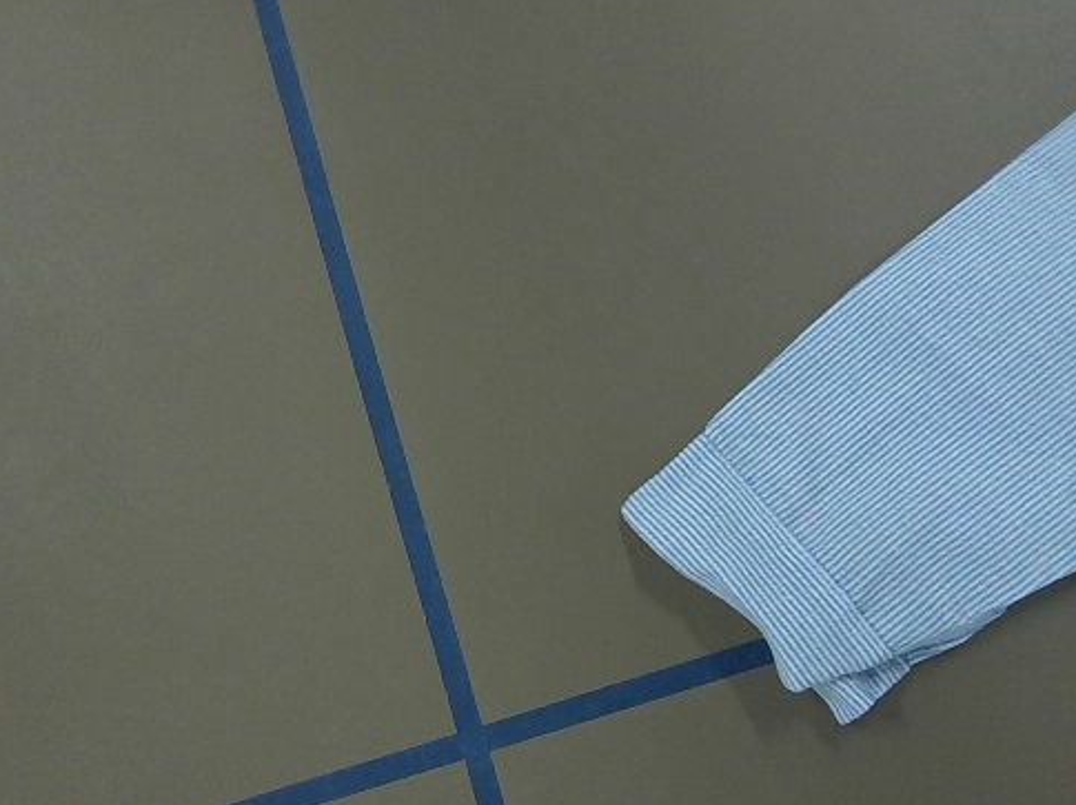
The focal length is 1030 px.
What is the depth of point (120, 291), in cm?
42.6
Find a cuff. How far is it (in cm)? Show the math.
Pixel: (782, 573)
Endpoints: (657, 473), (861, 686)
Apparent size = sqrt((861 - 657)^2 + (686 - 473)^2) = 295 px
Actual size ≈ 10.7 cm
Depth = focal length * actual size / apparent size = 1030 * 10.7 / 295 = 37.4 cm
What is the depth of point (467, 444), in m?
0.41
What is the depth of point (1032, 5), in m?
0.42
